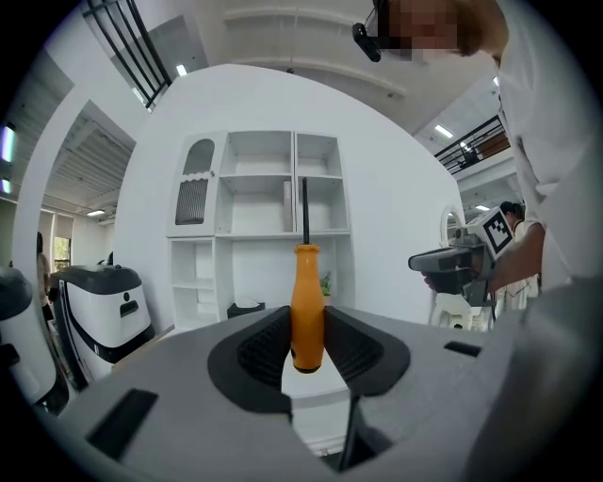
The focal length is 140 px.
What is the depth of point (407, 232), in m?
1.076
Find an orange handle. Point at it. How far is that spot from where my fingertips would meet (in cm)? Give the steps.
Where the fingertips would meet: at (312, 304), depth ≈ 11.0 cm
Orange handle: at (306, 305), depth ≈ 10.7 cm
Ahead = object depth − fingertip depth = 10.7 − 11.0 = -0.3 cm
Right of the fingertips ≈ -0.5 cm
Down from the fingertips ≈ -0.1 cm
Total distance = √(ahead² + right² + down²) = √((-0.3)² + (-0.5)² + (-0.1)²) = 0.6 cm
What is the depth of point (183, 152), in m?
0.614
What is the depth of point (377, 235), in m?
1.019
